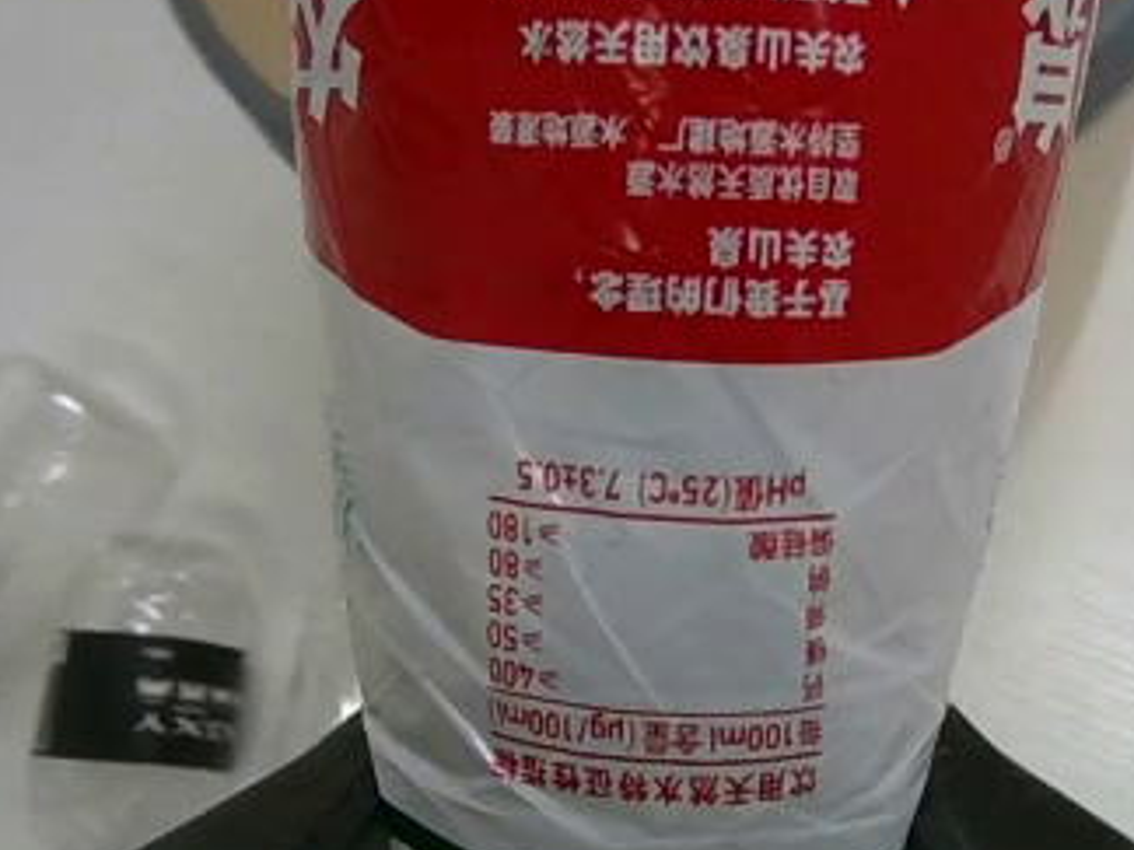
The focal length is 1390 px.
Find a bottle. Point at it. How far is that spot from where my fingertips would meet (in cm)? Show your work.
Where the fingertips would meet: at (668, 668), depth ≈ 14.9 cm
Bottle: at (145, 704), depth ≈ 43.9 cm
Ahead = object depth − fingertip depth = 43.9 − 14.9 = 29.0 cm
Right of the fingertips ≈ -17.7 cm
Down from the fingertips ≈ 5.0 cm
Distance = √(ahead² + right² + down²) = √(29.0² + (-17.7)² + 5.0²) = 34.3 cm
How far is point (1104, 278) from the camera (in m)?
0.494
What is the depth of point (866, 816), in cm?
9.4
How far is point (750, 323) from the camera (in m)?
0.080
